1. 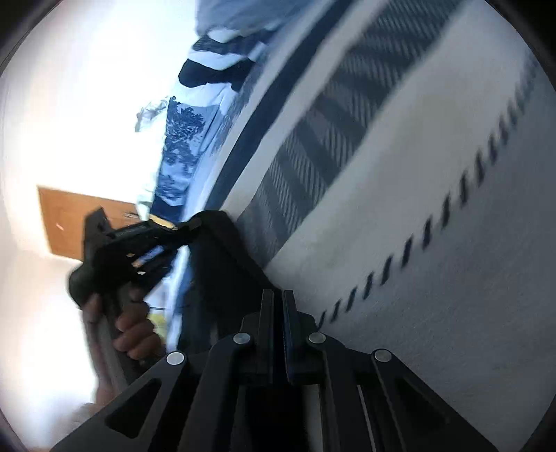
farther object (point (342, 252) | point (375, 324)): point (342, 252)
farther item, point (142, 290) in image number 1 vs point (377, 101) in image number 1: point (142, 290) in image number 1
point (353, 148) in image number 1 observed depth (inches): 5
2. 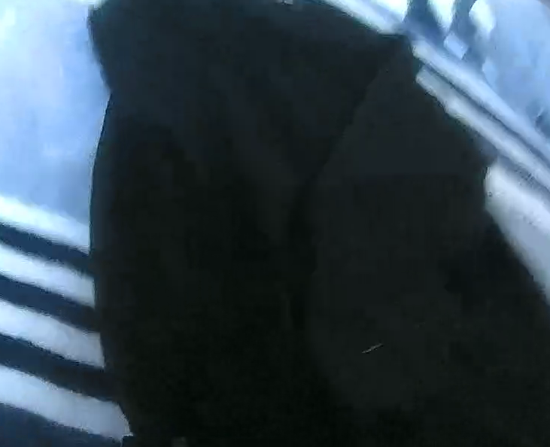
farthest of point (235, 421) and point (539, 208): point (539, 208)
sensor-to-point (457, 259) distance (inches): 12
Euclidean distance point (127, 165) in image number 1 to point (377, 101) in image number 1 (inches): 75
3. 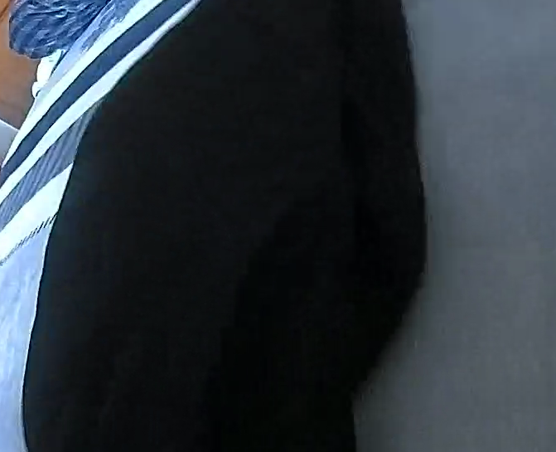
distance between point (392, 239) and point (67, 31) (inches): 40
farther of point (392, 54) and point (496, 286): point (392, 54)
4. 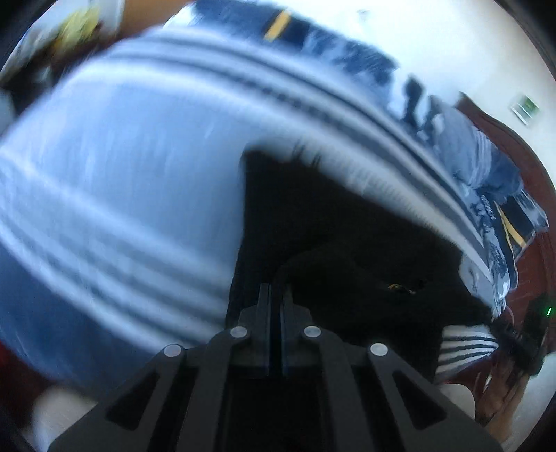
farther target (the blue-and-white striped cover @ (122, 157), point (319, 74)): point (319, 74)
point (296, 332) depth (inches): 3
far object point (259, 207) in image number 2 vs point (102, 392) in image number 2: point (259, 207) in image number 2
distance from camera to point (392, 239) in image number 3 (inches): 6
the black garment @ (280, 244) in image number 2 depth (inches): 8
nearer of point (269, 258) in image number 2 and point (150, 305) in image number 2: point (150, 305) in image number 2
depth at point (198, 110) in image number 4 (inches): 10
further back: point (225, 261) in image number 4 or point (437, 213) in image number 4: point (437, 213) in image number 4
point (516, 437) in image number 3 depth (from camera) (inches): 4
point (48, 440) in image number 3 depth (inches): 8
